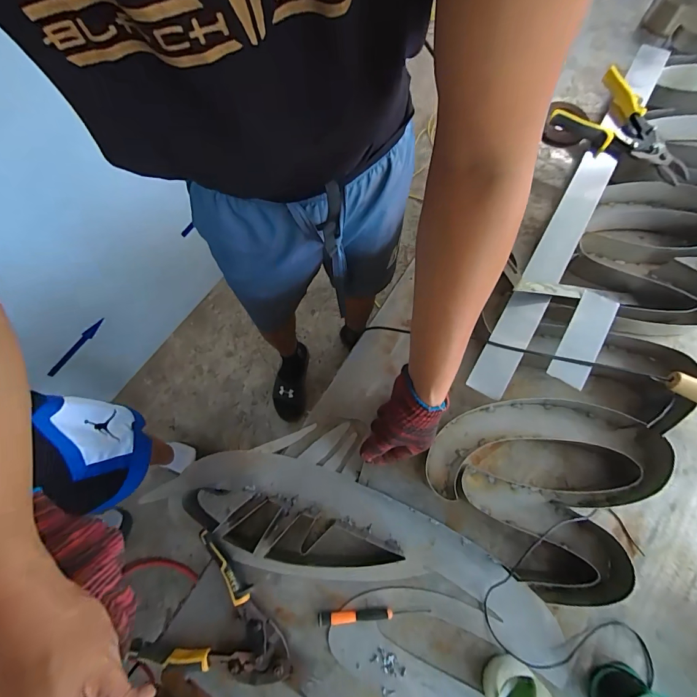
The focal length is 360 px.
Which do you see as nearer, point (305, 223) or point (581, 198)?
point (305, 223)

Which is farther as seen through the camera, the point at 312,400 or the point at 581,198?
the point at 312,400

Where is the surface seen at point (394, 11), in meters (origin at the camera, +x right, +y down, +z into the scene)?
(0.030, -0.221, 0.238)

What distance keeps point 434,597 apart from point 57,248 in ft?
3.570

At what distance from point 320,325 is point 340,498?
94.2 centimetres

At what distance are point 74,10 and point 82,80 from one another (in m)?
0.042

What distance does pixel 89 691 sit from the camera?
0.747 feet

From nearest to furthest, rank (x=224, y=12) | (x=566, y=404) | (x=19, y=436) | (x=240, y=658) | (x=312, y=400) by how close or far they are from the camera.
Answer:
(x=224, y=12) → (x=19, y=436) → (x=240, y=658) → (x=566, y=404) → (x=312, y=400)

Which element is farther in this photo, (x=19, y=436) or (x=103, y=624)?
(x=19, y=436)

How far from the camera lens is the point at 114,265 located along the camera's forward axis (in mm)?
1065

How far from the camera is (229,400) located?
133.5cm

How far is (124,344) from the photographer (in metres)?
1.150

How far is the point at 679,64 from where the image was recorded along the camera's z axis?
2.176 feet

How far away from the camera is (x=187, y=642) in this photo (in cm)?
47.1

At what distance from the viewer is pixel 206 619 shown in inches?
18.97

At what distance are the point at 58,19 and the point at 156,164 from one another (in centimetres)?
13.3

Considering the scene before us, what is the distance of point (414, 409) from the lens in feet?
1.378

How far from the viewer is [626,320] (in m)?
0.606

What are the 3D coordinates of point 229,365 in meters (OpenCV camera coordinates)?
(-0.457, 0.065, 1.388)

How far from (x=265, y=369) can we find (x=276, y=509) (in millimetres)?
883

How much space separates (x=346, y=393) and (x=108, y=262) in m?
0.894

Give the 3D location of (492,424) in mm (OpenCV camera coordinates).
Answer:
(216, 113, 541)

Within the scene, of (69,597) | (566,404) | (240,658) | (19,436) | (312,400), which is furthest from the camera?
(312,400)
